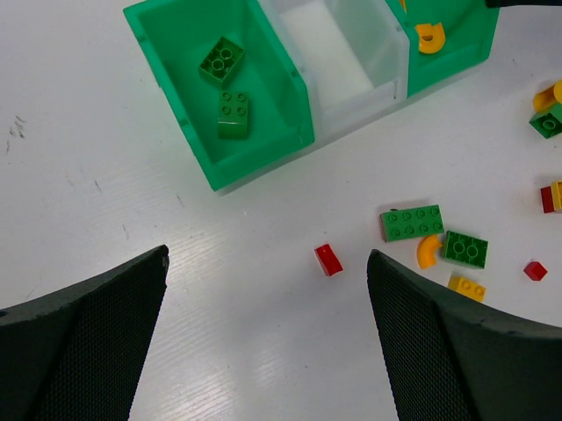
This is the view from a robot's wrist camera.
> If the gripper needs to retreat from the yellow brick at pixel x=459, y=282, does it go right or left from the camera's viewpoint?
left
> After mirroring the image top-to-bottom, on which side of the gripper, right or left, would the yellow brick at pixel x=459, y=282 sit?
right
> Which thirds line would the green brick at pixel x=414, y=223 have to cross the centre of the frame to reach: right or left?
left
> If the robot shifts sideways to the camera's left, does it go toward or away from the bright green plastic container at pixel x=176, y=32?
toward
